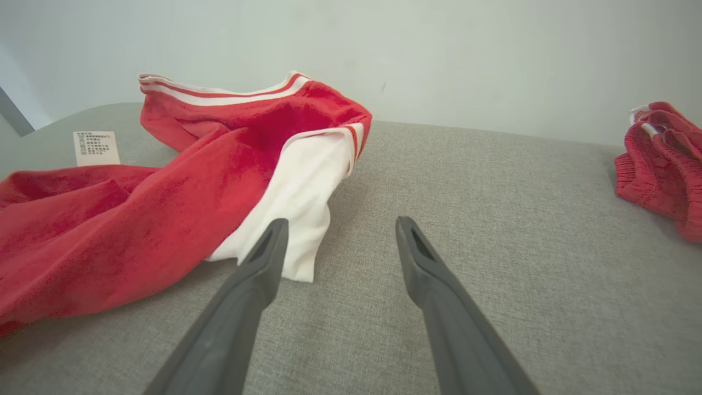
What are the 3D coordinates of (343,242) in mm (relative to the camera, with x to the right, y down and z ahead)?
(-6, 18, 191)

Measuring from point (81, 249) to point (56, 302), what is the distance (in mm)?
31

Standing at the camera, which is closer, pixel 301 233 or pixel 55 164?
pixel 301 233

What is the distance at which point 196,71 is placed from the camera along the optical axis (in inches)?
22.35

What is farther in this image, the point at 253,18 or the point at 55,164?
the point at 253,18

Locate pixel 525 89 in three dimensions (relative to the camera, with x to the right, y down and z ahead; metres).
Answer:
(0.273, -0.201, 0.415)

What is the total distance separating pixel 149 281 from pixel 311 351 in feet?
0.32

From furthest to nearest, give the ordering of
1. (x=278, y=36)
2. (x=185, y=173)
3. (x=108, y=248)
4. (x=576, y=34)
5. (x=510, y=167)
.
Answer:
1. (x=278, y=36)
2. (x=576, y=34)
3. (x=510, y=167)
4. (x=185, y=173)
5. (x=108, y=248)

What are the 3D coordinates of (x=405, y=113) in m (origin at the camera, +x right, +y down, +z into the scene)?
(0.099, -0.192, 0.496)

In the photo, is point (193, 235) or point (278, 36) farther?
point (278, 36)

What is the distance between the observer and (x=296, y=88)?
18.1 cm

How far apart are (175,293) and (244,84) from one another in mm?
516

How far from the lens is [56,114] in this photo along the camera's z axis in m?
0.81

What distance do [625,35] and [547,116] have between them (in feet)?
0.43

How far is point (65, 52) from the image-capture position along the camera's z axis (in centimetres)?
64.5

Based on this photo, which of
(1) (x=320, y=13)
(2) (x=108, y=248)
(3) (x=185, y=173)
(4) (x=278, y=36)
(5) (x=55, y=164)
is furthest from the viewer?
(4) (x=278, y=36)

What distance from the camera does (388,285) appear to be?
0.17 metres

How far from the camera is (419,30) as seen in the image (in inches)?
16.14

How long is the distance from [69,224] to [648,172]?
0.42 metres

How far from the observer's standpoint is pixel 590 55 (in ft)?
1.19

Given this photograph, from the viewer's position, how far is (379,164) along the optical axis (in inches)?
10.45

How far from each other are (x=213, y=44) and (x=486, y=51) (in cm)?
50.1

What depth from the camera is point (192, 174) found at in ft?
0.51
